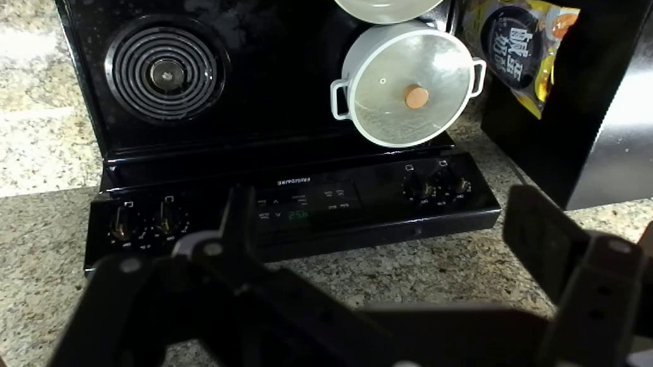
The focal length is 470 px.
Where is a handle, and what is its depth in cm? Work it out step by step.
Location: (480, 63)
Edge pixels: (476, 96), (480, 59)
Apparent size = sqrt((480 - 476)^2 + (96 - 59)^2) = 37 px
Physical size ≈ 7.1 cm
Depth = focal length * physical size / apparent size = 470 * 7.1 / 37 = 90.2 cm
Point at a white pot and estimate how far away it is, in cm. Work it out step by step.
Location: (404, 55)
Edge pixels: (371, 141), (440, 31)
Apparent size = sqrt((440 - 371)^2 + (141 - 31)^2) = 130 px
Physical size ≈ 22.7 cm
Depth = focal length * physical size / apparent size = 470 * 22.7 / 130 = 82.1 cm
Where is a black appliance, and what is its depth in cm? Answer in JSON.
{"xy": [607, 152], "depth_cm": 84.7}
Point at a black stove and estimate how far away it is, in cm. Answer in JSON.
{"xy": [209, 31], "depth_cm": 83.0}
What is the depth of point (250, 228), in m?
0.130
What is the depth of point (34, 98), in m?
0.898
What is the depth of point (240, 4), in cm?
81.3
